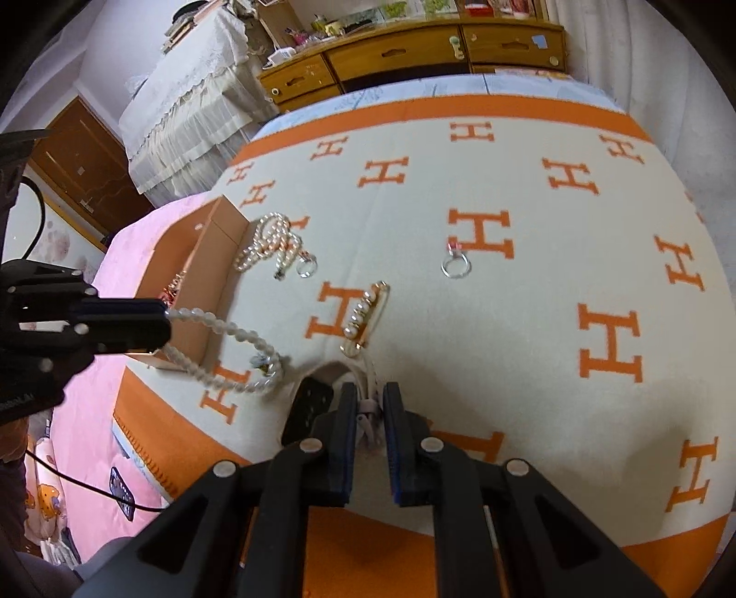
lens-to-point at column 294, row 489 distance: 61 mm
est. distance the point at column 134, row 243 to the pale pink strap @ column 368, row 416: 1367 mm
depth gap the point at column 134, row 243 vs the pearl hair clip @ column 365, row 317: 721 mm
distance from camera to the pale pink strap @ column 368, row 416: 115 mm
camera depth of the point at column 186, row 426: 197 mm
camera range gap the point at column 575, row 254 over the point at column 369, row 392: 21 mm
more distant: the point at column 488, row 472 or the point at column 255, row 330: the point at column 255, row 330
